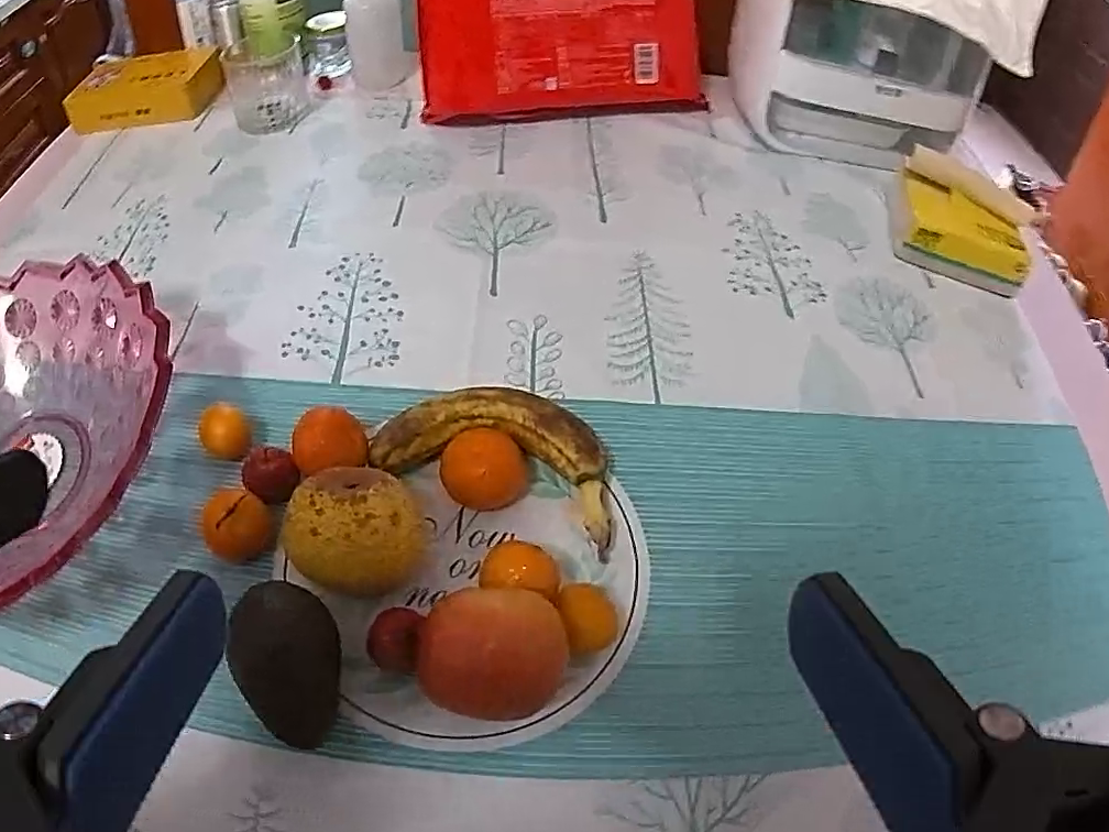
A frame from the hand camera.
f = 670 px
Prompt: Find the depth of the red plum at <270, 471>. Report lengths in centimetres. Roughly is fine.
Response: 36

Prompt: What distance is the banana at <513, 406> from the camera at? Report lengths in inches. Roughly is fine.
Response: 15

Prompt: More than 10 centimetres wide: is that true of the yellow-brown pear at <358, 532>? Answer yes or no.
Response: no

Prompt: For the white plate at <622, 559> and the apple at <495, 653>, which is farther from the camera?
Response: white plate

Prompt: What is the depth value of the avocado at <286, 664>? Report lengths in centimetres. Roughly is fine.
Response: 27

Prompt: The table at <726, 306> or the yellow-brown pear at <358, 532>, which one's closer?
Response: yellow-brown pear

